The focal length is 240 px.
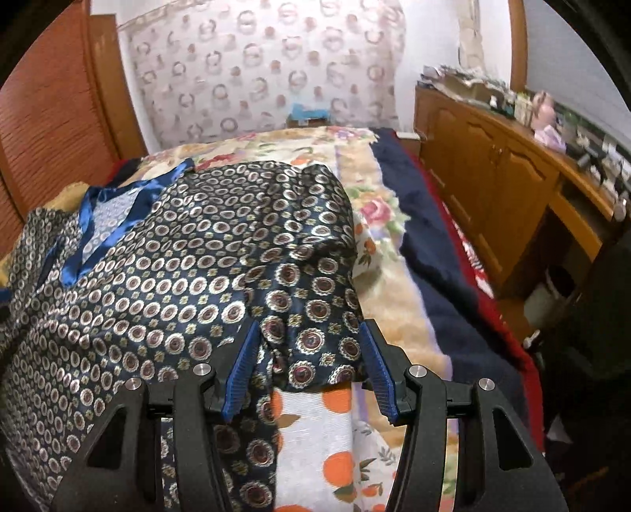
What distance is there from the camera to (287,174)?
256 mm

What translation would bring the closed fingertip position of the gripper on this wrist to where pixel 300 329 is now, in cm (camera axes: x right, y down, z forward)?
(-0.6, 0.2, 0.4)

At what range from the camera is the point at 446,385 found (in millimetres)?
68

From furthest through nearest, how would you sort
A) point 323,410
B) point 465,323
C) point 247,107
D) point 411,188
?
point 247,107 → point 411,188 → point 465,323 → point 323,410

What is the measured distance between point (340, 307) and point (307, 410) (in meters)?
0.066

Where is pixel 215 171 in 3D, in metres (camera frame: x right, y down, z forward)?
(-0.119, -0.113, 0.276)

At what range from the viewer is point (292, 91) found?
5.183 feet

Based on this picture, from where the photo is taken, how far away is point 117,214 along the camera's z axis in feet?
0.900

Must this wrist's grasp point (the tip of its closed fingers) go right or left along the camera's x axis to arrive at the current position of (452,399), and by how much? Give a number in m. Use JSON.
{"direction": "right", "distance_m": 0.047}

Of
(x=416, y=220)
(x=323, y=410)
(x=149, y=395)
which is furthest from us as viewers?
(x=416, y=220)

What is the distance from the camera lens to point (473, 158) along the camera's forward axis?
1.017 m

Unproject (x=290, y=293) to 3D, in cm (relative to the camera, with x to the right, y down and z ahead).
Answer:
(-1.1, 2.0, 14.6)

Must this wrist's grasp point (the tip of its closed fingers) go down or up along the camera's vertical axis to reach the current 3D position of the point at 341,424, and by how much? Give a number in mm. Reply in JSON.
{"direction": "down", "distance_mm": 49}

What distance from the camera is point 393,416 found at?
61mm

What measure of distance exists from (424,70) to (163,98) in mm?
2179

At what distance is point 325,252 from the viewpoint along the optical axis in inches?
6.90

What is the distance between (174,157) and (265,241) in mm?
1341

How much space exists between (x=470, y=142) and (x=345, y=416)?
1453 millimetres

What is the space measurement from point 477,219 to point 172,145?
2.492 m

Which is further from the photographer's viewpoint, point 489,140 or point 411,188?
point 489,140

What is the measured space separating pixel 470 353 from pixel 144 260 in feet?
1.619

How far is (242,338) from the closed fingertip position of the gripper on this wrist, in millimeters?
44

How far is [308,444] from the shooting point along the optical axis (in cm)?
9.8

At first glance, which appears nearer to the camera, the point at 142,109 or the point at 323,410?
the point at 323,410

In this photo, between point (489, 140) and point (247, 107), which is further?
point (247, 107)

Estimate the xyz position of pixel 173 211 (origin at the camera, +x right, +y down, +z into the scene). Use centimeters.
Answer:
(-14.8, -5.4, 23.1)

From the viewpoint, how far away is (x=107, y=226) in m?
0.256
